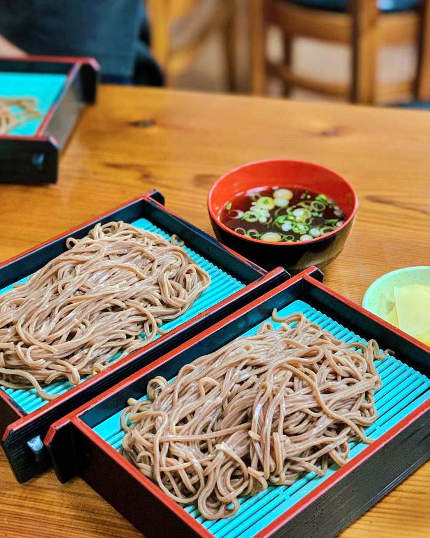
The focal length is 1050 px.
**Work out how long the red lacquer rim at <280, 243> is. Reply in plain English.**
Maybe 11.8 cm.

**Compute the real length of the dark dipping sauce. Reply in plain English.**
About 10.1 cm, I think.

**Give me the width of the red interior bowl at <286, 180>, please. Reply in plain English.**
11.9 cm or so.

**Estimate how far from the lens the red lacquer rim at <280, 243> is. Reply in plain English.**
79.6 cm or so.

**What's the z-distance of the dark dipping sauce from the camera? Reply in plain English.**
I'd estimate 85.8 cm.

